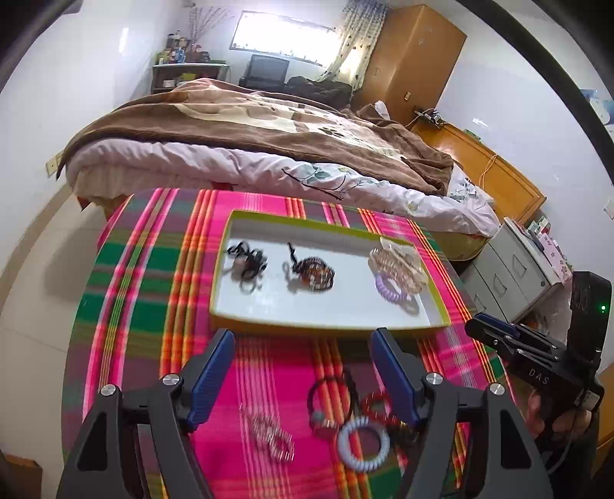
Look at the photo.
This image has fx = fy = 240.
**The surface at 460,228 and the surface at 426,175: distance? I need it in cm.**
About 33.8 centimeters, straight-line.

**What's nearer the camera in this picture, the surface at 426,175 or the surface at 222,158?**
Pretty sure it's the surface at 222,158.

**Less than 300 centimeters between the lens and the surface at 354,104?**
Yes

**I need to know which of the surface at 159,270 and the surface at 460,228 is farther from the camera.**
The surface at 460,228 is the farther one.

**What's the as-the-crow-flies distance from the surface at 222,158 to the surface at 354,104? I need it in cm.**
I'd say 236.1 centimeters.

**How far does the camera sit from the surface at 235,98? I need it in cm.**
About 95.6 centimeters.

